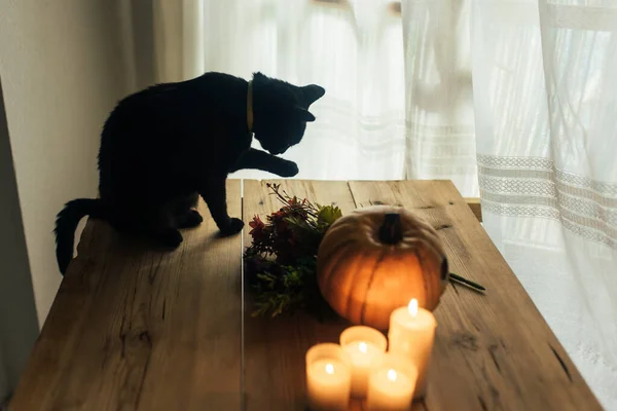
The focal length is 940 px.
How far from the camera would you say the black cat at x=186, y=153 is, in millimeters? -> Approx. 1489mm
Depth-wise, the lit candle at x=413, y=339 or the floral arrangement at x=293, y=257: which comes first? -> The lit candle
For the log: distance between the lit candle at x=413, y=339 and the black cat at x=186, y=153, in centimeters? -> Approx. 49.2cm
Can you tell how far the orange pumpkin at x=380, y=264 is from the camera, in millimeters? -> Approx. 1304mm
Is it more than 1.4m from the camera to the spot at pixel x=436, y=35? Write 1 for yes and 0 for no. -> 1
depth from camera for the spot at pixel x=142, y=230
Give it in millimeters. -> Approx. 1561mm
